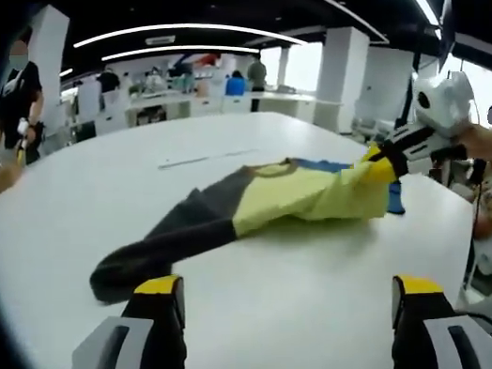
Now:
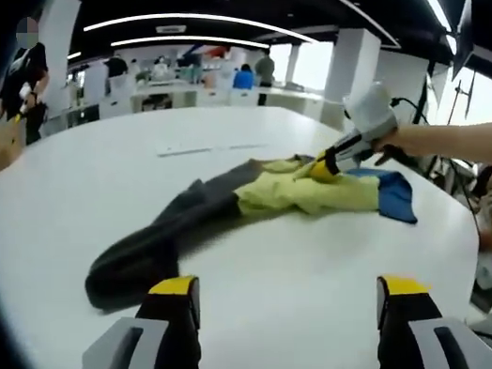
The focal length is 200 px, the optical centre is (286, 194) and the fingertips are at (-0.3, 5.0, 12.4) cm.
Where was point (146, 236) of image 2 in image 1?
[147, 243]
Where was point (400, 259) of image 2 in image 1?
[398, 254]
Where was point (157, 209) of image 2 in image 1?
[158, 219]
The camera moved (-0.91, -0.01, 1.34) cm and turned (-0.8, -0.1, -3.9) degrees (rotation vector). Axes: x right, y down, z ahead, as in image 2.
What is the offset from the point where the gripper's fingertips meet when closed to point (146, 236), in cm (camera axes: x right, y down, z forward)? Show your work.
In image 1: (147, 243)
Lens distortion: too large to triangulate
Estimated depth ≈ 18.1 cm
Right of the camera ≈ -15.8 cm
Down from the camera ≈ 4.7 cm
From the fingertips = (right, down, depth) - fingertips = (-15.8, 4.7, 18.1) - (-0.3, 5.0, 12.4) = (-15.5, -0.3, 5.7) cm
Between the fingers? no
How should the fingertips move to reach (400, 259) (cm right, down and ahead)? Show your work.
In image 1: (398, 254)
Lens distortion: too large to triangulate
Estimated depth ≈ 23.9 cm
Right of the camera ≈ 16.1 cm
Down from the camera ≈ 9.2 cm
From the fingertips = (right, down, depth) - fingertips = (16.1, 9.2, 23.9) - (-0.3, 5.0, 12.4) = (16.4, 4.2, 11.5) cm
Between the fingers? no
